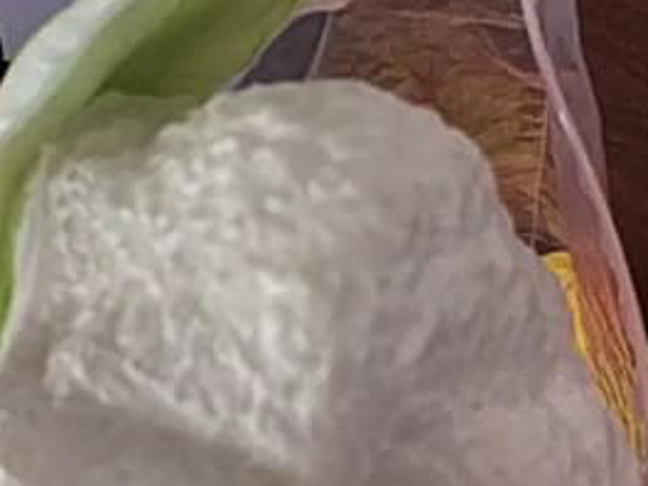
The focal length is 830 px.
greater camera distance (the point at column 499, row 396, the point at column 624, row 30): The point at column 624, row 30
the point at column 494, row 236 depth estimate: 6.9 cm
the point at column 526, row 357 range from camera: 7.0 cm
